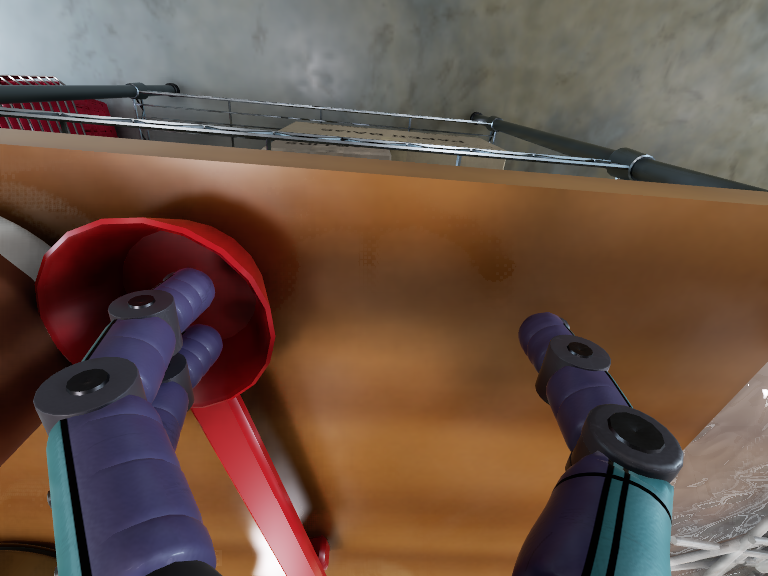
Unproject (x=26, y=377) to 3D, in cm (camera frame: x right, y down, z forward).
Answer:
(-7.9, 2.0, 8.4)

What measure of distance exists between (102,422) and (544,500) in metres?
0.172

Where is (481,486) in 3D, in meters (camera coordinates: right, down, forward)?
(0.040, 0.081, 0.157)

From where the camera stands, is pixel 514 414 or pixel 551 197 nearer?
pixel 551 197

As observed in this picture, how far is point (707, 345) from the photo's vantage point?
12.6 cm

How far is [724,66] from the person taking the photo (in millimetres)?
1008

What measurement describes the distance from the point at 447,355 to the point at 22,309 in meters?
0.110

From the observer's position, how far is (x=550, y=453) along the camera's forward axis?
149mm

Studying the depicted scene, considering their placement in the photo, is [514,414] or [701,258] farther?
[514,414]

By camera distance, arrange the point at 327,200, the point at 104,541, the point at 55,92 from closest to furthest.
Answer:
the point at 104,541, the point at 327,200, the point at 55,92

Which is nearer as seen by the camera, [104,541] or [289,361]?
[104,541]

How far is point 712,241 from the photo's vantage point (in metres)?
0.109

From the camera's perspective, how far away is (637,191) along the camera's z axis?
106 millimetres

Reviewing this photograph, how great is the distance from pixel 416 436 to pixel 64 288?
0.115 metres

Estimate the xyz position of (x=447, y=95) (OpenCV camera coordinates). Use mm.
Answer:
(169, -511, 1015)

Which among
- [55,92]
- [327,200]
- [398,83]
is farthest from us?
[398,83]

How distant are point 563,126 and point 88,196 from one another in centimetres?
120.2

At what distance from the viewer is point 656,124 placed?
1070mm

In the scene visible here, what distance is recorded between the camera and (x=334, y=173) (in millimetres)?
96

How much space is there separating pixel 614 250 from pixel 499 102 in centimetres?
106.9

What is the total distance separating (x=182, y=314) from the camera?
7.6 centimetres

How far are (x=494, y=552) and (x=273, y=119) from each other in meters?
1.081

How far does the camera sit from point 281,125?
40.67 inches
